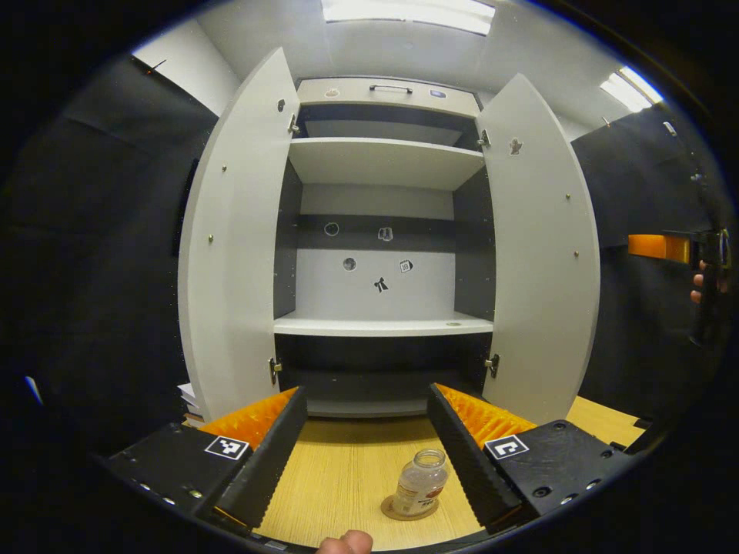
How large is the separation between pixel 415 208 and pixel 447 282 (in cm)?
27.3

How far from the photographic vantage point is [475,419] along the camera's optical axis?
92 mm

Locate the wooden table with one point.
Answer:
(346,468)

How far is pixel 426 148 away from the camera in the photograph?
18.49 inches

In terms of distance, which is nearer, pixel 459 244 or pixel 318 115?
pixel 318 115

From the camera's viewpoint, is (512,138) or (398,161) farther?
(398,161)

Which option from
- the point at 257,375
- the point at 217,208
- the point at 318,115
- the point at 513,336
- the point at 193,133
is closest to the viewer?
the point at 217,208

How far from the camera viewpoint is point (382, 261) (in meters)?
0.704

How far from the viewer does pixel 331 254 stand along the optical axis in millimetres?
692

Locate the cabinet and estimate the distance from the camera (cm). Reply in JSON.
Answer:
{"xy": [382, 231], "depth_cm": 70.3}

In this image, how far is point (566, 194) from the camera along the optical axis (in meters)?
0.252

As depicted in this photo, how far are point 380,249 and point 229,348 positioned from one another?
20.85 inches

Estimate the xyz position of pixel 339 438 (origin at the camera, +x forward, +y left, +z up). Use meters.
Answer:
(0.470, 0.071, -0.440)

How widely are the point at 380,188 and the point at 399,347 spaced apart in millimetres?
538

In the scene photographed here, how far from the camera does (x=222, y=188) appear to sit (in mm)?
225

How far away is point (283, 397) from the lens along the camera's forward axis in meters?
0.128

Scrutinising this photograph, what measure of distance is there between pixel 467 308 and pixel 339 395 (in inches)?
16.42

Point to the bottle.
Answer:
[420,482]

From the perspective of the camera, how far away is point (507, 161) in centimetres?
38.9

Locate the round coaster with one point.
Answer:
(392, 514)

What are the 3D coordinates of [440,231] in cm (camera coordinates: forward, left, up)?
(71.9, -21.7, 15.6)
